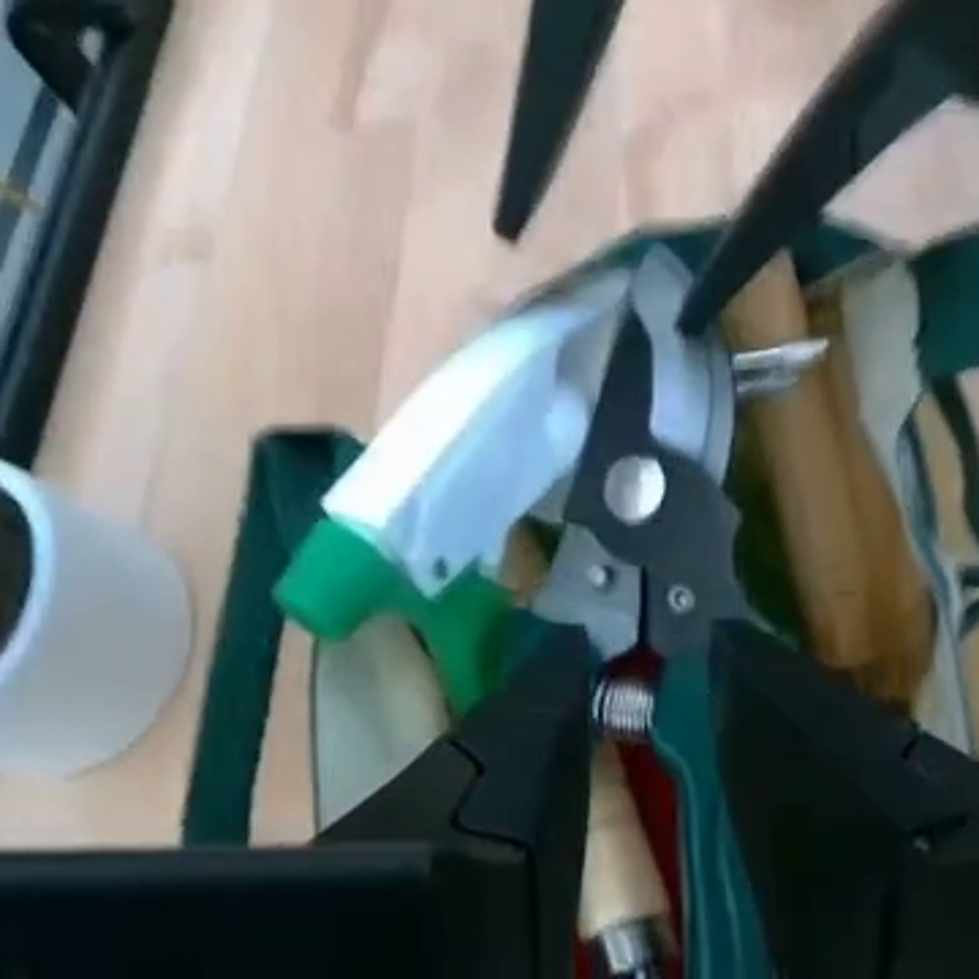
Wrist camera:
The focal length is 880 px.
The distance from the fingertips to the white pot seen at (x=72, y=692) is 0.236 m.
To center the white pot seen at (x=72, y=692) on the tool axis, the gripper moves 0.164 m left and 0.095 m down.
